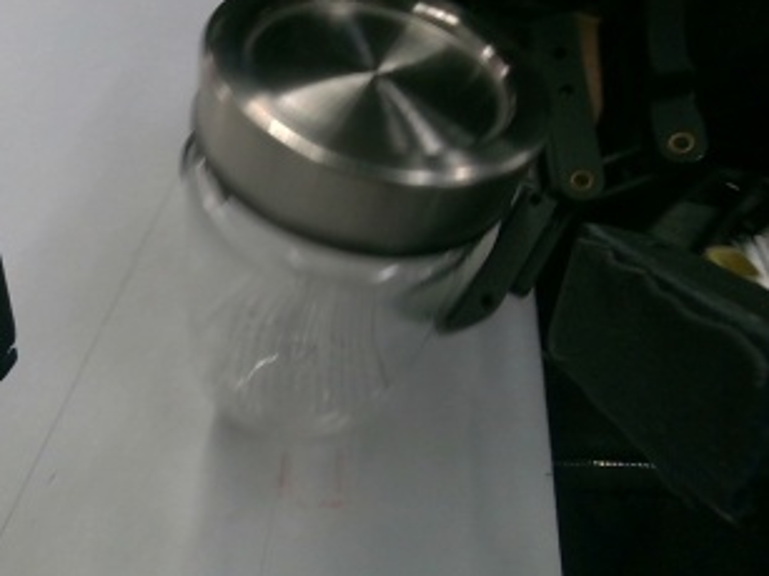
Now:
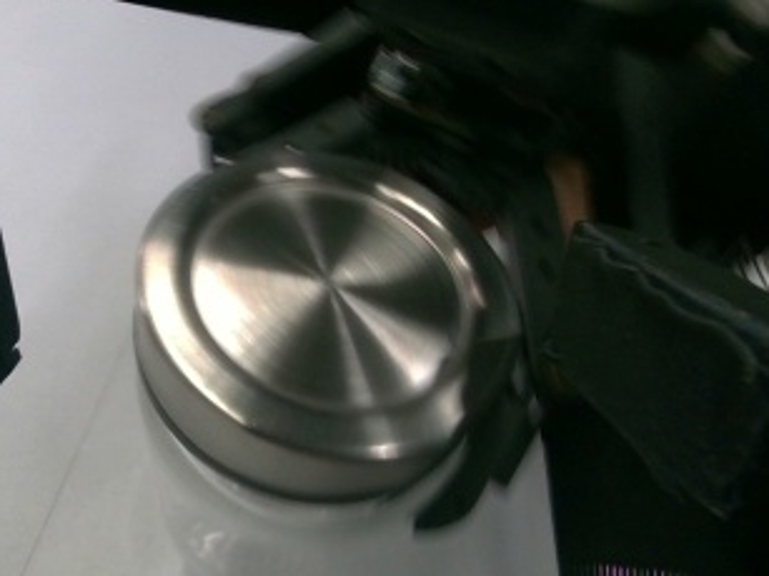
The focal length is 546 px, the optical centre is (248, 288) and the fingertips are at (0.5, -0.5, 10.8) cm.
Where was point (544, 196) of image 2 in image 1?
[566, 26]
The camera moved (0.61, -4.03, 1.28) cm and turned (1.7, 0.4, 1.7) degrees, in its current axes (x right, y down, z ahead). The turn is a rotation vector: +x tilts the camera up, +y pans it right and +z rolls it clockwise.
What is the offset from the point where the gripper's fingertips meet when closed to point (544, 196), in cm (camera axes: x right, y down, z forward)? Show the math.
Match in image 1: (566, 26)
Lens distortion: small
Without the rotation = (566, 26) rotated by (-1.7, -0.4, -1.7) degrees = (549, 38)
Disparity in y = 38 - 196 = -158 px
Pixels from centre = 38 - 288 = -250 px
Depth = (focal length · move down - pixels from centre · move ahead) / disparity = (546 · (-4.03) - (-250) · 1.28) / (-158) = (-2200.38 - (-320)) / (-158) = -1880.38 / (-158) = 11.9 cm
Right of the camera = (x - centre x) · depth / focal length = (544 - 248) · 11.9 / 546 = 6.5 cm
Down from the camera = (y - centre y) · depth / focal length = (196 - 288) · 11.9 / 546 = -2.0 cm
From the fingertips = (right, down, depth) - fingertips = (6.5, -2.0, 11.9) - (0.5, -0.5, 10.8) = (6.0, -1.5, 1.1) cm
Between the fingers? no
